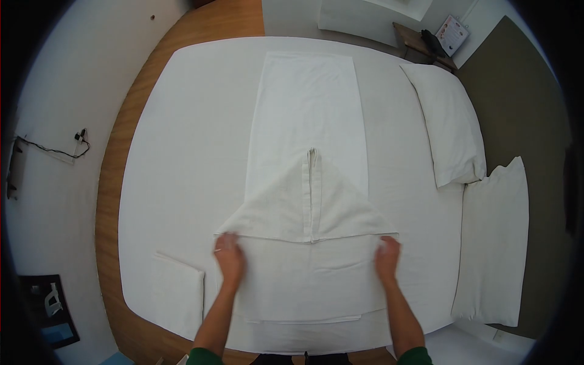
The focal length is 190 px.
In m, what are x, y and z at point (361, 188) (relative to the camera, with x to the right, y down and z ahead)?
(0.234, -0.004, 0.605)

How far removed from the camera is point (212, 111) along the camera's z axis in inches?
24.76

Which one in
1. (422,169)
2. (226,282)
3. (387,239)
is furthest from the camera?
(422,169)

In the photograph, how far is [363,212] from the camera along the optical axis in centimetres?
58.4

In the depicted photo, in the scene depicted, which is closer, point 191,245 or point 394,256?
point 394,256

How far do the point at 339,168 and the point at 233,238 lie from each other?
40.7cm

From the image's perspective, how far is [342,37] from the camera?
1.054 metres

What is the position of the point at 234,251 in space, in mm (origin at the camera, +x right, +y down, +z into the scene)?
(-168, 177, 503)

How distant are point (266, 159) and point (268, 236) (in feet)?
0.826

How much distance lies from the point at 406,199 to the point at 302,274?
0.452 meters

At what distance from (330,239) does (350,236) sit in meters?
0.068

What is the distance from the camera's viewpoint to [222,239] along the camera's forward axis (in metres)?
0.516

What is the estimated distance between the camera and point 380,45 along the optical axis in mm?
1015

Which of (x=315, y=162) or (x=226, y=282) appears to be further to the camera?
(x=315, y=162)

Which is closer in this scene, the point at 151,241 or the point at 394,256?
the point at 394,256

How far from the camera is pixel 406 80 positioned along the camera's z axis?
714mm

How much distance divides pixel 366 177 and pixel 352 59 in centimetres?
60.7

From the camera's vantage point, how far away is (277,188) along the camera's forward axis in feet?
1.968

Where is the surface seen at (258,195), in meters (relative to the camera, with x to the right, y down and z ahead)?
(-0.108, 0.017, 0.593)

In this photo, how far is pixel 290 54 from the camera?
2.311ft

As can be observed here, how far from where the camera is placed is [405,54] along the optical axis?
3.340 feet

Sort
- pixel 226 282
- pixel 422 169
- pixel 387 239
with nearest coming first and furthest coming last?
pixel 226 282
pixel 387 239
pixel 422 169

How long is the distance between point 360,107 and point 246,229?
0.622 metres
